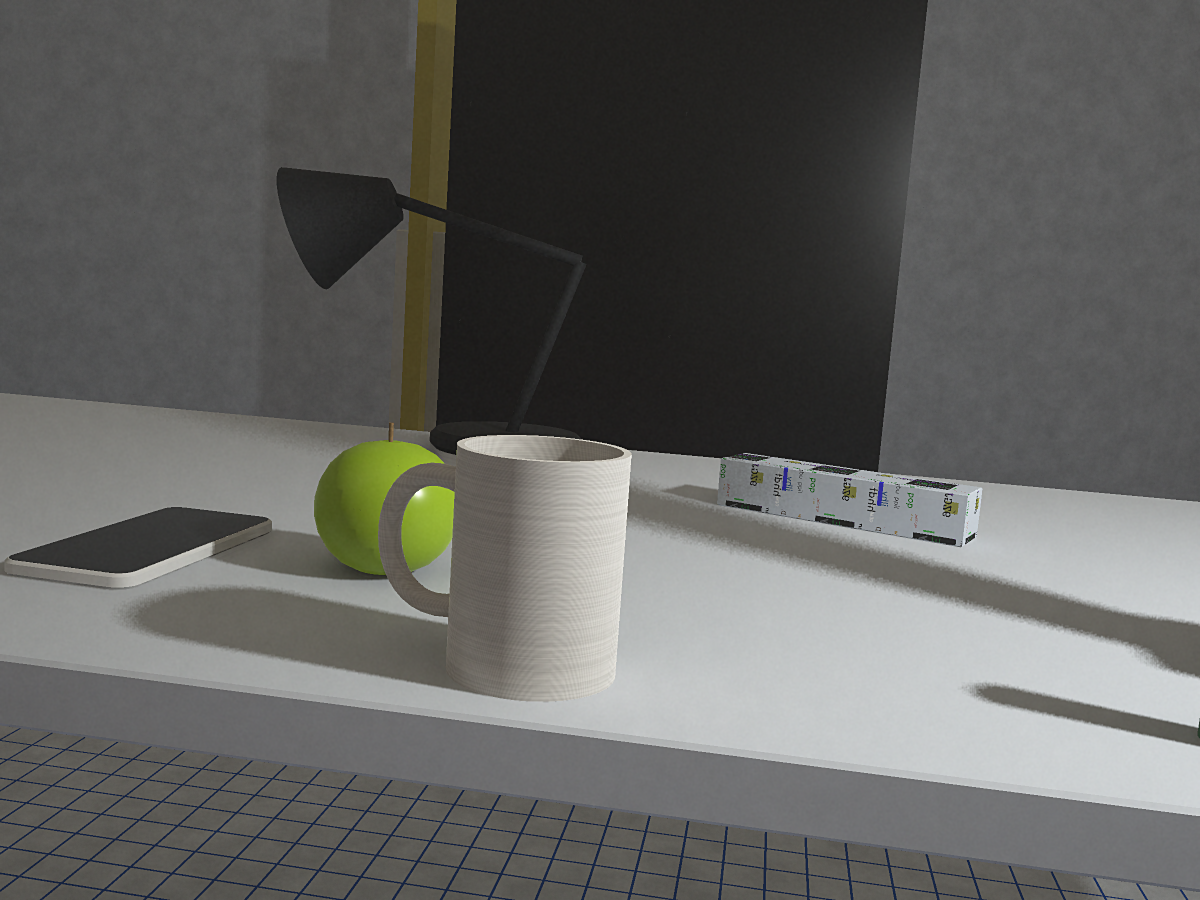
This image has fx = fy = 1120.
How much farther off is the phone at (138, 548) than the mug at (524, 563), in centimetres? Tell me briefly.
Estimated 16.2 cm.
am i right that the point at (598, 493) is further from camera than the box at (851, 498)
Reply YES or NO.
NO
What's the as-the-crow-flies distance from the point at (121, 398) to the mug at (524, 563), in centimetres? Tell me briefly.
Around 357.2 cm, point to point.
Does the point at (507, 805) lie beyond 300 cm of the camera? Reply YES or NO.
NO
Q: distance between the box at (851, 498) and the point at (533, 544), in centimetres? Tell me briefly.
Roughly 43.8 cm.
